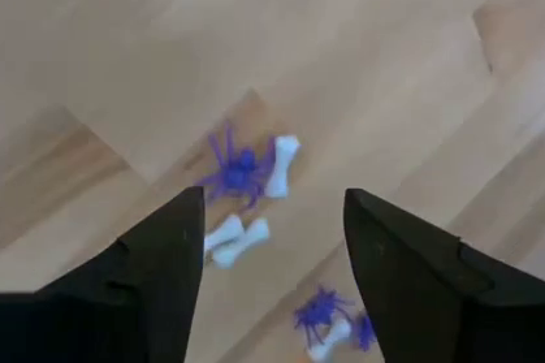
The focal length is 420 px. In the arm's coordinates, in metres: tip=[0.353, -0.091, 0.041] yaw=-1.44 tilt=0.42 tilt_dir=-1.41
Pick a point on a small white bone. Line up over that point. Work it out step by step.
Small white bone: pixel (342, 325)
Going straight down, the gripper lands at: (213, 147)
Offset right in the picture ~ 0.067 m
Offset up in the picture ~ -0.107 m
Picture right, in the arm's axes = (cos(yaw), sin(yaw)) = (cos(-1.44), sin(-1.44)) = (0.130, -0.991)
Picture up, in the arm's axes = (-sin(yaw), cos(yaw)) = (0.991, 0.130)
Move = offset right * picture right + offset up * picture up = 0.067 * (0.130, -0.991) + (-0.107) * (0.991, 0.130) = (-0.097, -0.080) m
New position = tip + move = (0.353, -0.091) + (-0.097, -0.080) = (0.256, -0.171) m
Distance to move = sqrt((-0.097)**2 + (-0.080)**2) = 0.126 m
Already lined up (within 0.02 m)? 0.126 >= 0.02, so no
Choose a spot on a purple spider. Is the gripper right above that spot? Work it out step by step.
Purple spider: pixel (314, 315)
Going straight down, the gripper lands at: (213, 147)
Offset right in the picture ~ 0.049 m
Offset up in the picture ~ -0.094 m
Picture right, in the arm's axes = (cos(yaw), sin(yaw)) = (cos(-1.44), sin(-1.44)) = (0.130, -0.991)
Picture up, in the arm's axes = (-sin(yaw), cos(yaw)) = (0.991, 0.130)
Move = offset right * picture right + offset up * picture up = 0.049 * (0.130, -0.991) + (-0.094) * (0.991, 0.130) = (-0.087, -0.061) m
New position = tip + move = (0.353, -0.091) + (-0.087, -0.061) = (0.266, -0.152) m
Distance to move = sqrt((-0.087)**2 + (-0.061)**2) = 0.106 m
Lined up (within 0.02 m)? 0.106 >= 0.02, so no
